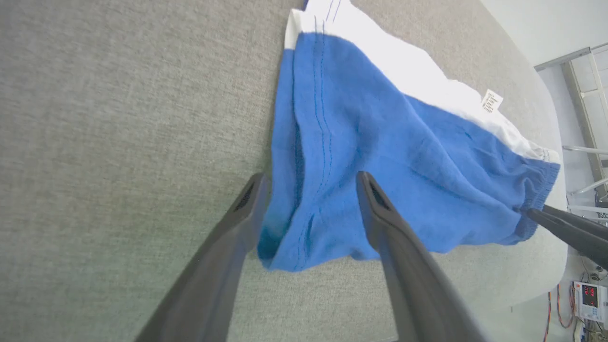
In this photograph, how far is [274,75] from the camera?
0.495ft

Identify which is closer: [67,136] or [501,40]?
[67,136]

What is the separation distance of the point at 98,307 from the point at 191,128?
0.100 meters

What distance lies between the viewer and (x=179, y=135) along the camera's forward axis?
0.125 meters

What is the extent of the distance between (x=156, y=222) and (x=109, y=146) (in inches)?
1.73

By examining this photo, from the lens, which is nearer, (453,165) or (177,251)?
(177,251)

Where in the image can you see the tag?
[491,101]

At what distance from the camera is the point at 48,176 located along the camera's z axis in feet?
0.328

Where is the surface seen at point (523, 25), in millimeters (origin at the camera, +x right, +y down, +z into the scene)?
(1087, -722, 1098)

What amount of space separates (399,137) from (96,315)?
0.220m

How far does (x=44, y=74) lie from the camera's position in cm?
9.8

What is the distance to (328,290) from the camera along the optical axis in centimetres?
17.8

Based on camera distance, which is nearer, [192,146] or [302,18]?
[192,146]

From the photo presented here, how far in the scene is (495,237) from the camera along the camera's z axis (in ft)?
0.853

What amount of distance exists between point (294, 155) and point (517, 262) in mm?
386

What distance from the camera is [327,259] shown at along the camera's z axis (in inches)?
6.56

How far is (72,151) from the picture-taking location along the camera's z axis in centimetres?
10.4

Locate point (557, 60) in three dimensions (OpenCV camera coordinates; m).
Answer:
(1.436, -0.623, 1.253)

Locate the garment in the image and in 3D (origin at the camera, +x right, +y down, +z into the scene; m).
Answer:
(404, 157), at (0.085, -0.012, 0.202)
